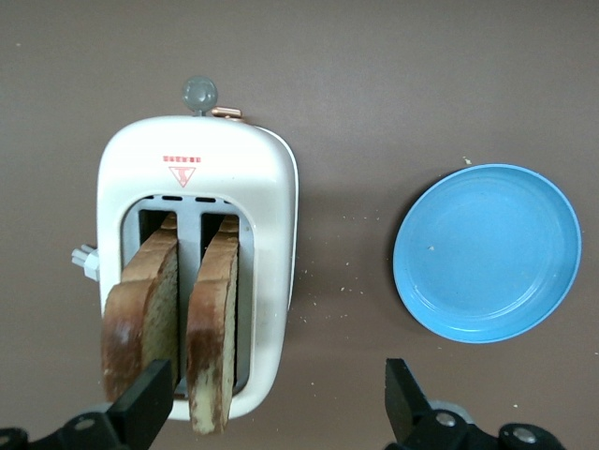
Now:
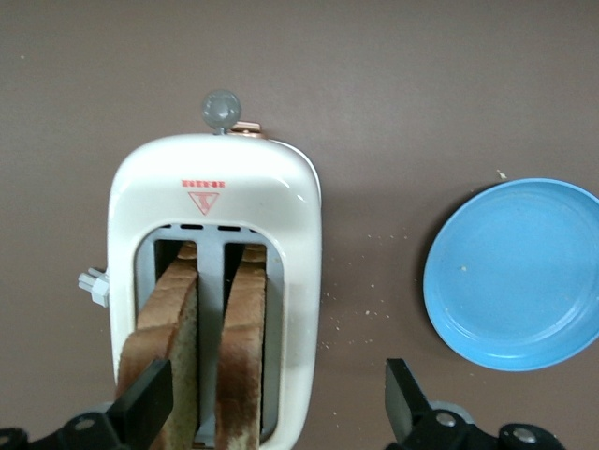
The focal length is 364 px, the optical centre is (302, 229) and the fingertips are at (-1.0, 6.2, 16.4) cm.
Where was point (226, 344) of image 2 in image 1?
[196, 292]
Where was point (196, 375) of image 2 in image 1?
[176, 332]
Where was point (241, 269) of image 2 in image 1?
[217, 237]
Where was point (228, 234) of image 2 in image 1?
[205, 205]
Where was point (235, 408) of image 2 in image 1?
[203, 344]
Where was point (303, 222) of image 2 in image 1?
[272, 195]
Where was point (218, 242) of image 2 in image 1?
[196, 212]
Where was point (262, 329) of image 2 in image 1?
[234, 289]
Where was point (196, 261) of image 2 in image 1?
[176, 229]
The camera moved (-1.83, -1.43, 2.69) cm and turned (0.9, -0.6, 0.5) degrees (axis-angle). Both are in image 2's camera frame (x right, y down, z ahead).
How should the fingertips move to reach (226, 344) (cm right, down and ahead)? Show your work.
Same point in image 1: (196, 292)
Lens distortion: small
Corrected for the turn = (196, 292) rotated by (-0.9, 0.6, -0.5) degrees = (200, 299)
Disparity in y = 299 - 344 = -45 px
Pixels from centre = 299 - 229 = 70 px
Depth = (focal length * move down - pixels from centre * move ahead) / disparity = (364 * (-1.43) - 70 * 2.69) / (-45) = (-520.52 - 188.3) / (-45) = -708.82 / (-45) = 15.8 cm
Right of the camera = (x - centre x) * depth / focal length = (226 - 302) * 15.8 / 364 = -3.3 cm
Down from the camera = (y - centre y) * depth / focal length = (344 - 229) * 15.8 / 364 = 5.0 cm
Offset = (right, down, depth) - fingertips = (-3.3, 5.0, 15.8) - (-1.0, 6.2, 16.4) = (-2.3, -1.2, -0.6) cm
Would closing now pinch that exact spot? maybe
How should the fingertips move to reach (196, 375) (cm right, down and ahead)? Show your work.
Same point in image 1: (176, 332)
Lens distortion: small
Corrected for the turn = (176, 332) rotated by (-0.9, 0.6, -0.5) degrees = (181, 339)
Disparity in y = 339 - 375 = -36 px
Pixels from centre = 339 - 229 = 110 px
Depth = (focal length * move down - pixels from centre * move ahead) / disparity = (364 * (-1.43) - 110 * 2.69) / (-36) = (-520.52 - 295.9) / (-36) = -816.42 / (-36) = 22.7 cm
Right of the camera = (x - centre x) * depth / focal length = (196 - 302) * 22.7 / 364 = -6.6 cm
Down from the camera = (y - centre y) * depth / focal length = (375 - 229) * 22.7 / 364 = 9.1 cm
Offset = (right, down, depth) - fingertips = (-6.6, 9.1, 22.7) - (-1.0, 6.2, 16.4) = (-5.6, 2.9, 6.3) cm
Would closing now pinch that exact spot? no
